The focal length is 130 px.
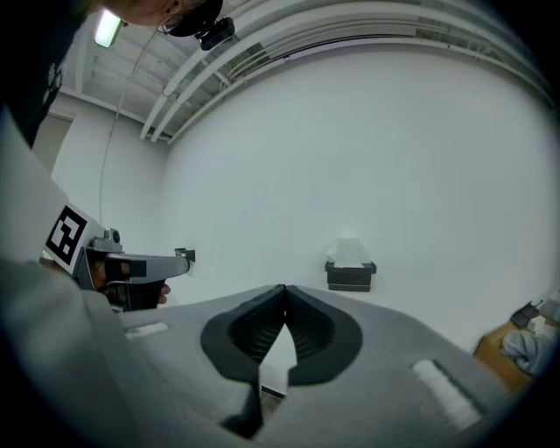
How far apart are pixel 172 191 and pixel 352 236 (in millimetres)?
1770

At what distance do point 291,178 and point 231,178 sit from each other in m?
0.422

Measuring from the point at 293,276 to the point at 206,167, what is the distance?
103.5 centimetres

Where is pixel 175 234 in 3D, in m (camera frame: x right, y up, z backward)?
(-1.068, -0.128, -1.127)

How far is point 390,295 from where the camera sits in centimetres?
38.4

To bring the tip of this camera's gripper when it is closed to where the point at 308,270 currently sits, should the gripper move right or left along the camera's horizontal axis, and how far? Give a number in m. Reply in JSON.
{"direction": "right", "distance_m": 0.125}

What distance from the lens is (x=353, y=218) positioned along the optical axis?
1.580ft

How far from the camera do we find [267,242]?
2.106 ft

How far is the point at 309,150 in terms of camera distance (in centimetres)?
58.8

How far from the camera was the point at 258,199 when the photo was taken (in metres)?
0.689

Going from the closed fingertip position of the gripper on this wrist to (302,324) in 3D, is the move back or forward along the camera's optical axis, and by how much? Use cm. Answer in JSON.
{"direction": "back", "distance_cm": 2.9}

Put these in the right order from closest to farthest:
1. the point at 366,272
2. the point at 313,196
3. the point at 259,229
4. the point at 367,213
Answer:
the point at 366,272 < the point at 367,213 < the point at 313,196 < the point at 259,229

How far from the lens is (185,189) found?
1.100 m

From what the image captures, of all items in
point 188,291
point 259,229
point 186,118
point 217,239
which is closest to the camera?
point 259,229

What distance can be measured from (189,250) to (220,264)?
360mm

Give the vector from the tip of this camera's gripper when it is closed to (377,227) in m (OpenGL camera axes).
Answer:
(0.374, 0.031, -0.330)

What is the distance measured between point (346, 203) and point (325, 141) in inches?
12.59

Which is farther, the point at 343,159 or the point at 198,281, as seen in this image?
the point at 198,281

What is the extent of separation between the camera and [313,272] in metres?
0.531

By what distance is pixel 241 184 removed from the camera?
755 mm

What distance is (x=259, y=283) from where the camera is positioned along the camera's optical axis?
64.3 cm

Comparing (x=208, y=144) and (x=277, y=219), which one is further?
(x=208, y=144)

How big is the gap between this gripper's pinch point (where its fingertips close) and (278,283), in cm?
54.6

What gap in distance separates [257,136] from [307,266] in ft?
2.615

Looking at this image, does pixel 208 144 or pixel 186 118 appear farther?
pixel 186 118

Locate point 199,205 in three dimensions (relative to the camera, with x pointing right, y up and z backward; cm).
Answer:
(-64.1, 12.8, -94.6)

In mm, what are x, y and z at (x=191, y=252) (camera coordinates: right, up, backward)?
(-712, -246, -916)
